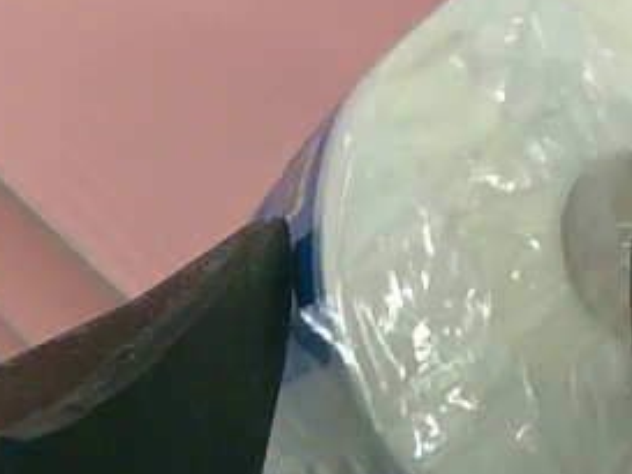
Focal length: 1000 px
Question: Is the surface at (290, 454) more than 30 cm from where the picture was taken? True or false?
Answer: False

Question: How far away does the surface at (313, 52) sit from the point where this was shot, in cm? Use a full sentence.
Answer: The camera sees the surface at (313, 52) at a depth of 26.5 cm.

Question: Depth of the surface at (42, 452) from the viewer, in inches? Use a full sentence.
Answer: The depth of the surface at (42, 452) is 3.0 in.

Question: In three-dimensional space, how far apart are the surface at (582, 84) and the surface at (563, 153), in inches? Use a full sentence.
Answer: The distance of the surface at (582, 84) from the surface at (563, 153) is about 0.5 in.

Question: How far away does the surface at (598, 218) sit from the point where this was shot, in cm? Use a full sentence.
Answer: In camera coordinates, the surface at (598, 218) has a depth of 15.8 cm.

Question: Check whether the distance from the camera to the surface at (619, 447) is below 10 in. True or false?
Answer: True

